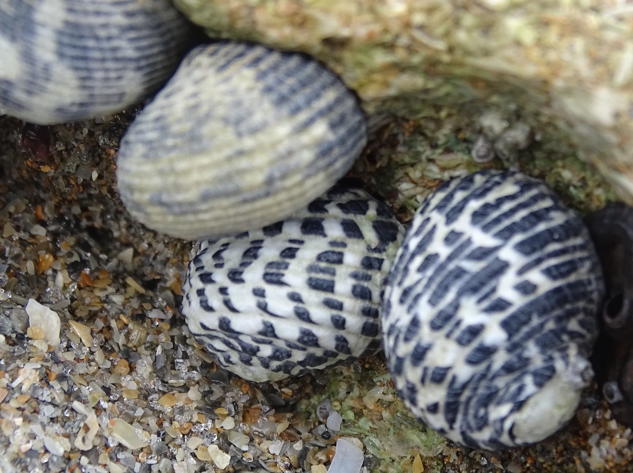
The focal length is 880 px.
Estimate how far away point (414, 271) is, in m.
0.062
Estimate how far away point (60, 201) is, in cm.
8.0
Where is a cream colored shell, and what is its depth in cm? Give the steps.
Position in the image: (239, 142)
Opposite edges: (119, 190), (352, 95)
Size in the image = sqrt((352 - 119)**2 + (190 - 95)**2) = 252 px
Actual size ~ 1.7 cm
Depth = focal length * actual size / size in the image = 880 * 1.7 / 252 = 5.9 cm
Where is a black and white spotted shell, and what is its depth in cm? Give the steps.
Position in the image: (493, 311)
Opposite edges: (485, 448), (500, 172)
Size in the image = sqrt((500 - 485)**2 + (448 - 172)**2) = 276 px
Actual size ~ 1.9 cm
Depth = focal length * actual size / size in the image = 880 * 1.9 / 276 = 6.1 cm
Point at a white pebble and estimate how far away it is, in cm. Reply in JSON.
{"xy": [44, 321], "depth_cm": 7.1}
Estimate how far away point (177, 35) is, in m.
0.065
